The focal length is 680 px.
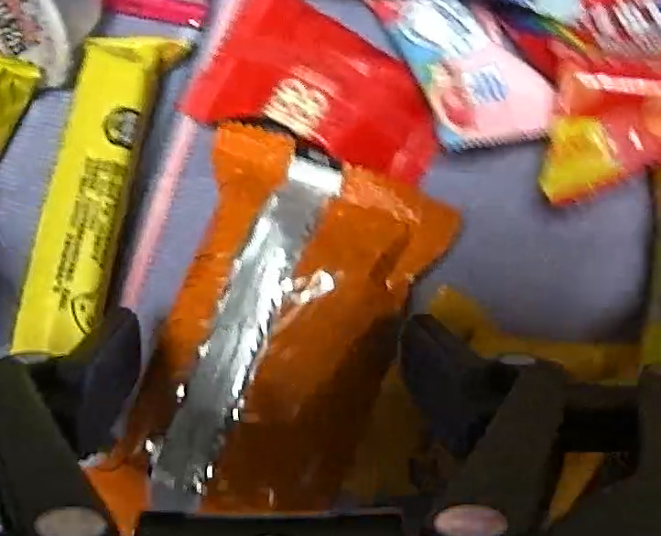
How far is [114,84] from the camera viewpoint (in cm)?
18.0

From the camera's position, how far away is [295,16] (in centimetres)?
18.2

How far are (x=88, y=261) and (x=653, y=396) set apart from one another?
138mm

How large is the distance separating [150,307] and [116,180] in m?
0.036

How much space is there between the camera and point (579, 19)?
0.172 metres

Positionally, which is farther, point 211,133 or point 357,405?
point 211,133

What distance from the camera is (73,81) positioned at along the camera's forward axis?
0.200 meters

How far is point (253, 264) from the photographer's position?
159 millimetres

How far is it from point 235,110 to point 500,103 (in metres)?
0.071

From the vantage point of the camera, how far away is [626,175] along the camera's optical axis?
0.156 m

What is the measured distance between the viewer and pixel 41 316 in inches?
6.60

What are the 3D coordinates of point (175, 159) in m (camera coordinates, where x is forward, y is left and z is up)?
(0.194, 0.045, 0.031)

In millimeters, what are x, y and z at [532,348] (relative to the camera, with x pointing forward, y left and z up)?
(171, -52, -22)

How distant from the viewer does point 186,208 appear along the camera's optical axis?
19.0 centimetres

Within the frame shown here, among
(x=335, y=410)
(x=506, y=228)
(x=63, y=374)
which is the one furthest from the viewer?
(x=506, y=228)

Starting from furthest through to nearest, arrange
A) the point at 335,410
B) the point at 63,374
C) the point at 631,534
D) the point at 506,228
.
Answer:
the point at 506,228
the point at 335,410
the point at 63,374
the point at 631,534

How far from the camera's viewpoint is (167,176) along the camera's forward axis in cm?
19.3

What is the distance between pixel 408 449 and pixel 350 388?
21 mm

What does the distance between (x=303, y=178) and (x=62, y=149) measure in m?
0.070

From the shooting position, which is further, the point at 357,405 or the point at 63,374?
the point at 357,405

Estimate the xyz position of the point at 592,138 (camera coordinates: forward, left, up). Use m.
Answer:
(0.158, -0.065, 0.030)

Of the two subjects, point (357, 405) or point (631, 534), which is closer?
point (631, 534)

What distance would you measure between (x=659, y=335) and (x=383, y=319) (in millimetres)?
67
